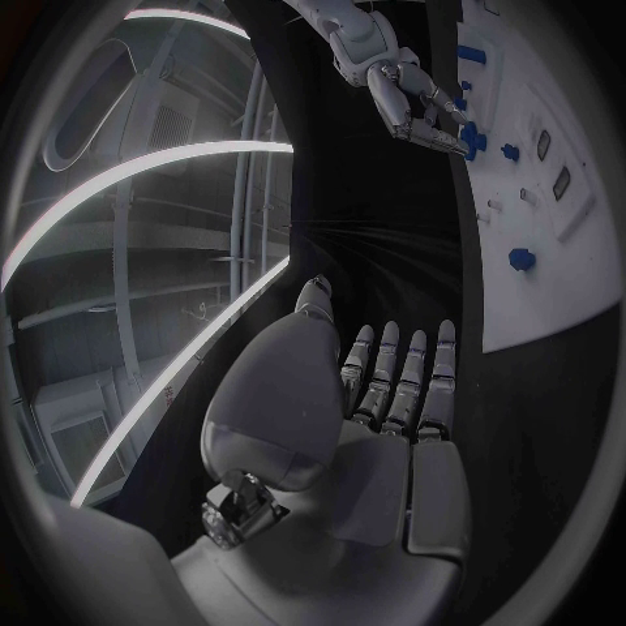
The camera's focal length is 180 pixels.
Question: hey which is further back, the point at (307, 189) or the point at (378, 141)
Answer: point at (307, 189)

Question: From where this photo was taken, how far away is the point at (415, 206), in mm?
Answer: 963

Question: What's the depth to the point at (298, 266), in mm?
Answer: 1298

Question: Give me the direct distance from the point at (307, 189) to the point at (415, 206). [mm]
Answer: 848

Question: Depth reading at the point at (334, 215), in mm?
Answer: 1269

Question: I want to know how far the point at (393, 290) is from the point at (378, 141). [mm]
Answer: 850

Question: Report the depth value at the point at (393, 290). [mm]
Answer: 908

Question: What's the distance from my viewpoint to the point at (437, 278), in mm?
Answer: 830

